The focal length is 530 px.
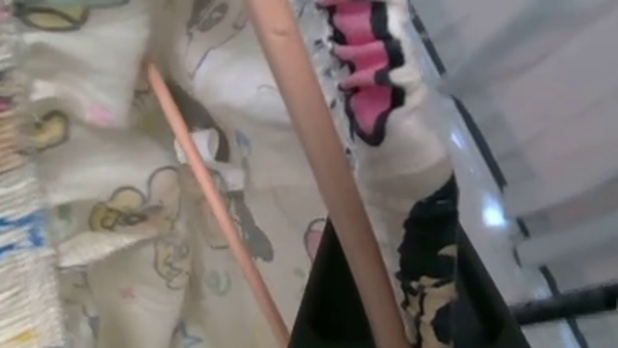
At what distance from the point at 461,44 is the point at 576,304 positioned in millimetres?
1120

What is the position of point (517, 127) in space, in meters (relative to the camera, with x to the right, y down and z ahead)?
(0.595, -0.132, 1.474)

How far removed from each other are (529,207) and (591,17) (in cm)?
50.3

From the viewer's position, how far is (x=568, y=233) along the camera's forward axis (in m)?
1.32

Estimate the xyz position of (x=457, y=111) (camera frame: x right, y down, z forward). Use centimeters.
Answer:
(44.8, -18.8, 157.1)

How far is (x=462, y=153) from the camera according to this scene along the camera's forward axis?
5.006 feet

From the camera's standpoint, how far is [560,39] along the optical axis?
1.31 metres

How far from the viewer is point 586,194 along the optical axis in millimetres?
1282

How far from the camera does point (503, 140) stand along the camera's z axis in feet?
4.95

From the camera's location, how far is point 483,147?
5.055 ft

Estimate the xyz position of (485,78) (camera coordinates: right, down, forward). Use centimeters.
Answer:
(50.4, -27.2, 149.0)

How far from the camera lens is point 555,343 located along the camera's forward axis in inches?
55.67

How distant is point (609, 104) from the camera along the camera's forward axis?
124.7 cm

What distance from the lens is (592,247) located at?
4.188 ft
